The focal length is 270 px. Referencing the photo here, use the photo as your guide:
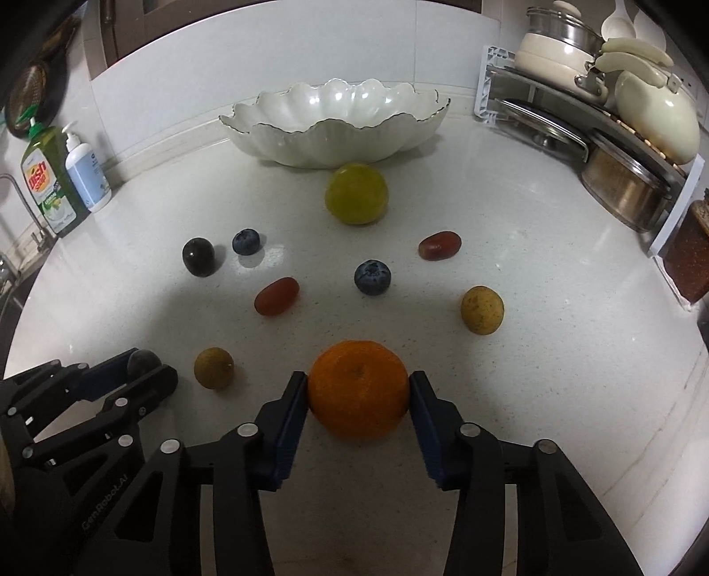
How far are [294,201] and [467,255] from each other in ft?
0.52

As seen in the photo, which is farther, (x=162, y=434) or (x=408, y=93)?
(x=408, y=93)

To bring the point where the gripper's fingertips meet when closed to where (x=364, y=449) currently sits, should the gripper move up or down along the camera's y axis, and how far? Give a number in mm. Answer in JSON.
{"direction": "down", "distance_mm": 33}

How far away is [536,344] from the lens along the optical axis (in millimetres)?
146

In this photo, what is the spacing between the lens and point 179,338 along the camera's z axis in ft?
0.51

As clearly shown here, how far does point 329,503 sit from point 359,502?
0.045 ft

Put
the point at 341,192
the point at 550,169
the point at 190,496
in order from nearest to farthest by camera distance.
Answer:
1. the point at 190,496
2. the point at 341,192
3. the point at 550,169

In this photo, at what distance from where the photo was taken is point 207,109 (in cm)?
33.1

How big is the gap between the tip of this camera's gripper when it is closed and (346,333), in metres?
0.03

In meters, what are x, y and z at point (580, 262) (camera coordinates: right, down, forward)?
(0.203, -0.039, 0.188)

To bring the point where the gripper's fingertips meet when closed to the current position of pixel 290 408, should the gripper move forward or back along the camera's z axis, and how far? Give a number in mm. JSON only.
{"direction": "back", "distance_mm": 41}

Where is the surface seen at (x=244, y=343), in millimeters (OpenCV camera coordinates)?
(-68, 23, 153)

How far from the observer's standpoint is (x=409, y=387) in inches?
4.21

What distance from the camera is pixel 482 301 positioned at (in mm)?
140

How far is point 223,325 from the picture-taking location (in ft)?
0.53

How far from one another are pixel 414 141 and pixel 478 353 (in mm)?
219

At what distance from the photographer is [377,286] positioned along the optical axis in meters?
0.16

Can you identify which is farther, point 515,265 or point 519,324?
point 515,265

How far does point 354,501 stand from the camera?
10.3 cm

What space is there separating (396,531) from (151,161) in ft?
2.00

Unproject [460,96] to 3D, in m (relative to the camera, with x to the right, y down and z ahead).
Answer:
(0.203, -0.415, 0.400)

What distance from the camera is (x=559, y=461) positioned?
52 mm

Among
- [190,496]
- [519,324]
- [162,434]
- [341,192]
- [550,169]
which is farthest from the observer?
[550,169]

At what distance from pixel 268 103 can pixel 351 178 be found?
0.29 meters

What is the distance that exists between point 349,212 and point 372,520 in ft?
0.62

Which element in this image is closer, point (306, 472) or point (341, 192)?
point (306, 472)

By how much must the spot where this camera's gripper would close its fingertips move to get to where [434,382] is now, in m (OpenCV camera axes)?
(0.039, 0.005, 0.008)
